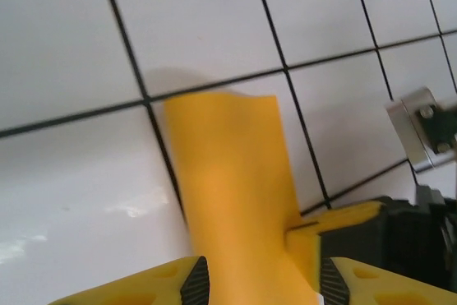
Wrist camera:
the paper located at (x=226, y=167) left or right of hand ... Left
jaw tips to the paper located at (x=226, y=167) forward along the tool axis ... 10.1 cm
